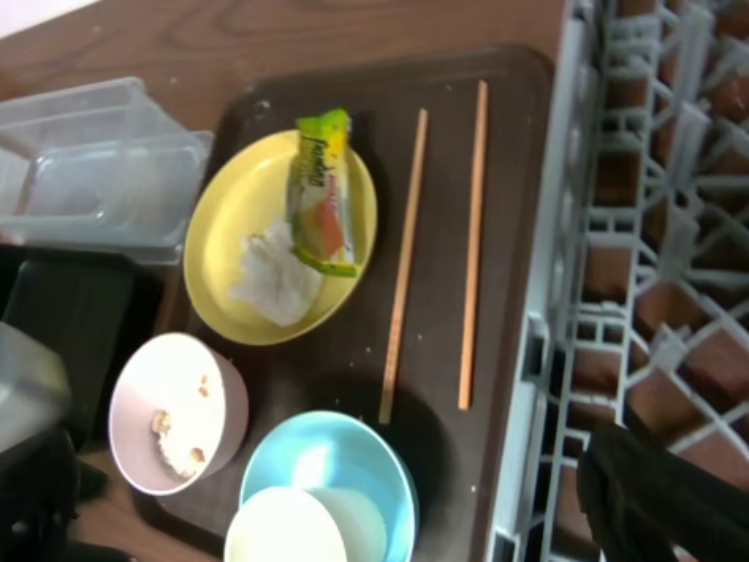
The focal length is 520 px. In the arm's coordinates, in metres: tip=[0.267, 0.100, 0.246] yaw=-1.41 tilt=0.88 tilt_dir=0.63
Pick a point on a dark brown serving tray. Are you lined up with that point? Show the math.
Dark brown serving tray: at (513, 159)
Going straight down, the gripper lands at: (493, 465)
Gap right in the image ≈ 0.015 m
Gap up in the image ≈ 0.198 m
Image right, in the arm's axes = (cos(yaw), sin(yaw)) = (cos(-1.41), sin(-1.41)) = (0.160, -0.987)
Image up, in the arm's axes = (-sin(yaw), cos(yaw)) = (0.987, 0.160)
Move = gap right × image right + gap up × image up = 0.015 × (0.160, -0.987) + 0.198 × (0.987, 0.160) = (0.198, 0.017) m
New position = tip + move = (0.267, 0.100) + (0.198, 0.017) = (0.465, 0.117) m
Length of the move = √(0.198² + 0.017²) = 0.199 m
Lined up (within 0.02 m)? 0.199 ≥ 0.02, so no
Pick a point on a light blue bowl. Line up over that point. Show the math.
Light blue bowl: at (357, 459)
Going straight down, the gripper lands at: (493, 465)
Gap right in the image ≈ -0.104 m
Gap up in the image ≈ 0.003 m
Image right, in the arm's axes = (cos(yaw), sin(yaw)) = (cos(-1.41), sin(-1.41)) = (0.160, -0.987)
Image up, in the arm's axes = (-sin(yaw), cos(yaw)) = (0.987, 0.160)
Move = gap right × image right + gap up × image up = -0.104 × (0.160, -0.987) + 0.003 × (0.987, 0.160) = (-0.014, 0.103) m
New position = tip + move = (0.267, 0.100) + (-0.014, 0.103) = (0.253, 0.203) m
Length of the move = √((-0.014)² + 0.103²) = 0.104 m
Already lined up (within 0.02 m)? 0.104 ≥ 0.02, so no
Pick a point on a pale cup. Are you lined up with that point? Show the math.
Pale cup: at (285, 537)
Going straight down, the gripper lands at: (493, 465)
Gap right in the image ≈ -0.117 m
Gap up in the image ≈ -0.038 m
Image right, in the arm's axes = (cos(yaw), sin(yaw)) = (cos(-1.41), sin(-1.41)) = (0.160, -0.987)
Image up, in the arm's axes = (-sin(yaw), cos(yaw)) = (0.987, 0.160)
Move = gap right × image right + gap up × image up = -0.117 × (0.160, -0.987) + (-0.038) × (0.987, 0.160) = (-0.056, 0.109) m
New position = tip + move = (0.267, 0.100) + (-0.056, 0.109) = (0.211, 0.209) m
Length of the move = √((-0.056)² + 0.109²) = 0.123 m
Lined up (within 0.02 m)? 0.123 ≥ 0.02, so no
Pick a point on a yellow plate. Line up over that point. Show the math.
Yellow plate: at (233, 214)
Going straight down, the gripper lands at: (493, 465)
Gap right in the image ≈ -0.222 m
Gap up in the image ≈ 0.209 m
Image right, in the arm's axes = (cos(yaw), sin(yaw)) = (cos(-1.41), sin(-1.41)) = (0.160, -0.987)
Image up, in the arm's axes = (-sin(yaw), cos(yaw)) = (0.987, 0.160)
Move = gap right × image right + gap up × image up = -0.222 × (0.160, -0.987) + 0.209 × (0.987, 0.160) = (0.171, 0.253) m
New position = tip + move = (0.267, 0.100) + (0.171, 0.253) = (0.438, 0.353) m
Length of the move = √(0.171² + 0.253²) = 0.305 m
Already lined up (within 0.02 m)? 0.305 ≥ 0.02, so no
